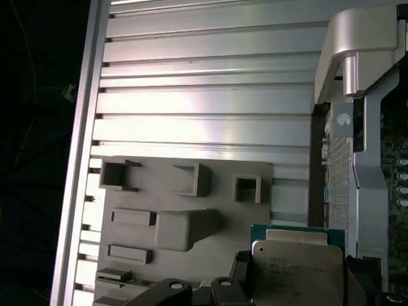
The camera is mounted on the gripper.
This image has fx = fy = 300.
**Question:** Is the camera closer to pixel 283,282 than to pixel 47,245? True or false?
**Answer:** True

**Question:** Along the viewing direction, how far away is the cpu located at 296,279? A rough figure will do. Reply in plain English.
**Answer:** Roughly 15 cm.

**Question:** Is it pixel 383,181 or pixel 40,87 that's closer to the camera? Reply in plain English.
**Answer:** Pixel 383,181 is closest.

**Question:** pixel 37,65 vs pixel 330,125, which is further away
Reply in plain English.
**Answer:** The farther one is pixel 37,65.

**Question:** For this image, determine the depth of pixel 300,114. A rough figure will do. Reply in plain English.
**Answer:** That's 36 cm.

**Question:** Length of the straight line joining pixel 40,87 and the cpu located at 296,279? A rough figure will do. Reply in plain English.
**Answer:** Somewhere around 165 cm.

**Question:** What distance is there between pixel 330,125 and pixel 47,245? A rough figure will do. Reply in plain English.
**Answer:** 140 cm or so.

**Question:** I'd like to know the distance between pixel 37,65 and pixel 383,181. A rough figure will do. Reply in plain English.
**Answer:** My estimate is 172 cm.

